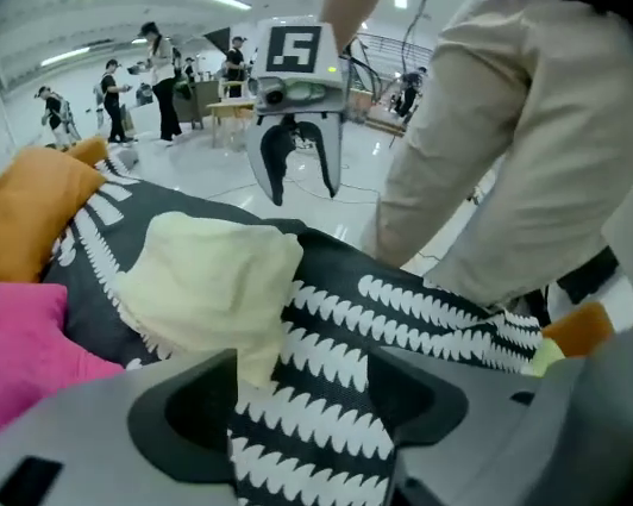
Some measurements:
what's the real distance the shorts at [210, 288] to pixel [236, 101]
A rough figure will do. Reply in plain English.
Looks like 209 centimetres.

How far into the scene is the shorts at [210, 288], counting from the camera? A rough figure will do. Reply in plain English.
Roughly 17 centimetres from the viewpoint.

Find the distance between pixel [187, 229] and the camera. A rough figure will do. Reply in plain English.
Roughly 20 centimetres from the viewpoint.

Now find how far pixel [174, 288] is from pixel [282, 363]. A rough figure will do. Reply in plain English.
My estimate is 15 centimetres.

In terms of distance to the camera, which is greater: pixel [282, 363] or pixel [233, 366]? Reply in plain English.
Pixel [282, 363], it's more distant.

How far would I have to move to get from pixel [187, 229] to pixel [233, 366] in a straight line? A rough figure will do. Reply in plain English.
It's about 20 centimetres.

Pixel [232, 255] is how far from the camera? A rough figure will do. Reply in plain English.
I'd say 19 centimetres.

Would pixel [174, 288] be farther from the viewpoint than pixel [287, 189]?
Nope

